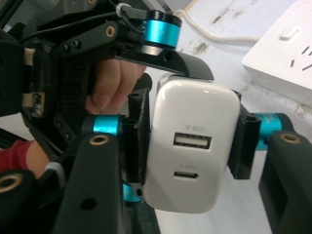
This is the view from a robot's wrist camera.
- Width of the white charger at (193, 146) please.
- 1.3in
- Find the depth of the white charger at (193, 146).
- 3.5in
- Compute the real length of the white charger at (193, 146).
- 2.4in
